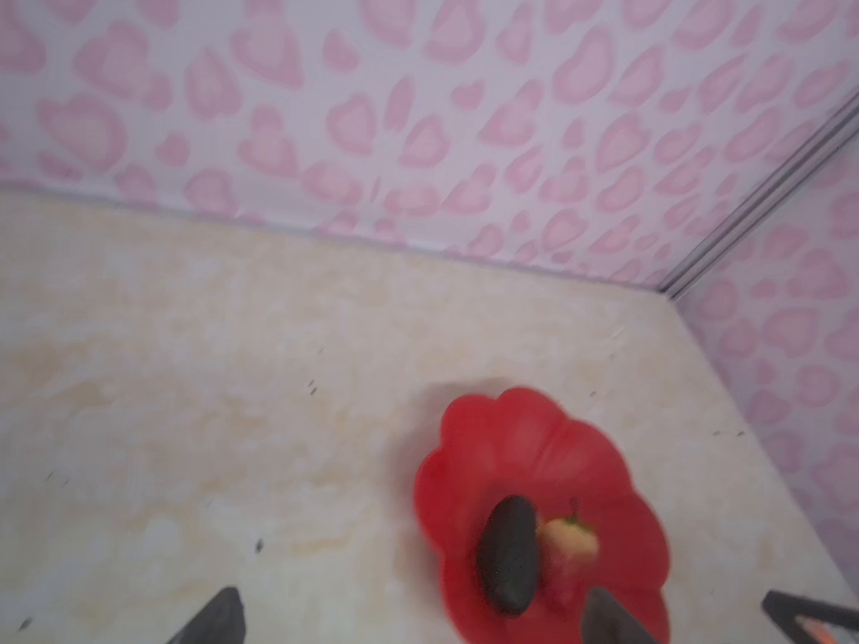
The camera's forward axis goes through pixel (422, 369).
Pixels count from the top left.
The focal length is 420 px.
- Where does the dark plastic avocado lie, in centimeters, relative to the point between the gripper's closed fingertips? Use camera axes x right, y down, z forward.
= (7.8, 8.9, 24.6)
